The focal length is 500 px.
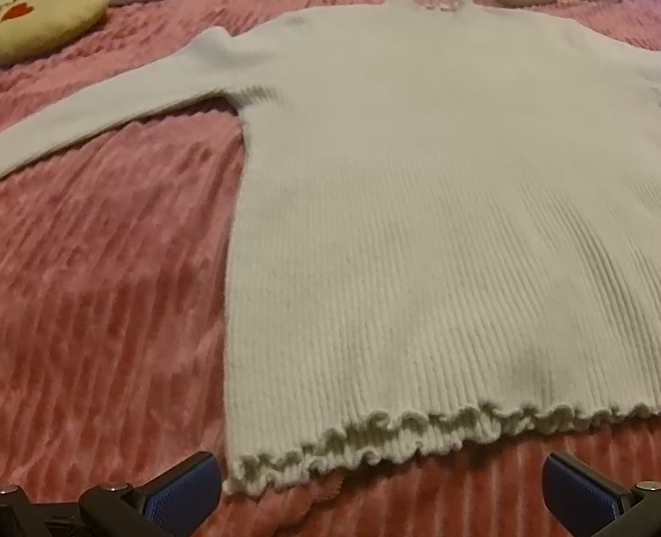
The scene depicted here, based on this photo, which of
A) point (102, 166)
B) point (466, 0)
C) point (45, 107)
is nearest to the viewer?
point (102, 166)

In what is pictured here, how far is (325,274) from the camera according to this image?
257 mm

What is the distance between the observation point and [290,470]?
0.20 metres

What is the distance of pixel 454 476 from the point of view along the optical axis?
7.84 inches

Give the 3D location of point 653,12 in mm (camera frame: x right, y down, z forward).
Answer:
(515, -452, 631)

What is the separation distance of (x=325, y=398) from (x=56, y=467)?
0.15 metres

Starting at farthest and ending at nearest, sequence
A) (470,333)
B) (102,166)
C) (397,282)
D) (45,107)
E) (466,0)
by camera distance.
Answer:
1. (466,0)
2. (45,107)
3. (102,166)
4. (397,282)
5. (470,333)

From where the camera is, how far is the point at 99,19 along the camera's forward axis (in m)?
0.64

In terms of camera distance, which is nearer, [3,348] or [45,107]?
[3,348]

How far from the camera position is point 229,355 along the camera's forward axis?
0.749ft

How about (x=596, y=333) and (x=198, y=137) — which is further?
(x=198, y=137)

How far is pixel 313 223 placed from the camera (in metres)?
0.28

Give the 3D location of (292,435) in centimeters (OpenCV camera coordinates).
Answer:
(-1.7, 6.9, 20.2)

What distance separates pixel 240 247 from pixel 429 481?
15.3 centimetres

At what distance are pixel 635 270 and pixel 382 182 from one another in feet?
0.53

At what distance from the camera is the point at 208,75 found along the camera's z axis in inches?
17.48

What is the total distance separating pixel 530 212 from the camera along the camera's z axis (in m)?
0.28

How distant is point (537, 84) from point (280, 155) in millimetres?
253

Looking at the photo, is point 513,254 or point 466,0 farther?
point 466,0

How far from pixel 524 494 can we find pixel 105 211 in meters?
0.31

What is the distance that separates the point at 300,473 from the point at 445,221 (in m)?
0.16

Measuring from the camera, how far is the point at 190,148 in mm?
367

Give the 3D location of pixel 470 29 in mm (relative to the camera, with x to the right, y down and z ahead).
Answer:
(146, -271, 500)
